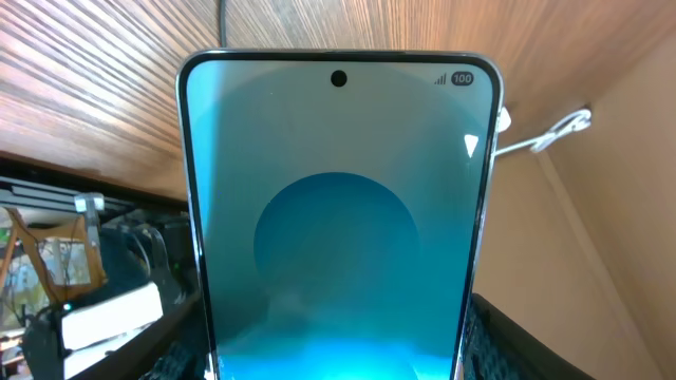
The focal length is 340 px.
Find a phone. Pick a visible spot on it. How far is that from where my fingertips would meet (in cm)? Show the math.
Where the fingertips would meet: pixel (335, 312), depth ≈ 9.5 cm
Phone: pixel (339, 138), depth ≈ 7.5 cm
Ahead = object depth − fingertip depth = 7.5 − 9.5 = -2.0 cm
Right of the fingertips ≈ 0.1 cm
Down from the fingertips ≈ -4.5 cm
Total distance = √(ahead² + right² + down²) = √((-2.0)² + 0.1² + (-4.5)²) = 4.9 cm
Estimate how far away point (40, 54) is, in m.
0.211
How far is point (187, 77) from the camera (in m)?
0.073
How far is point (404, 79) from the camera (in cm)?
7.2
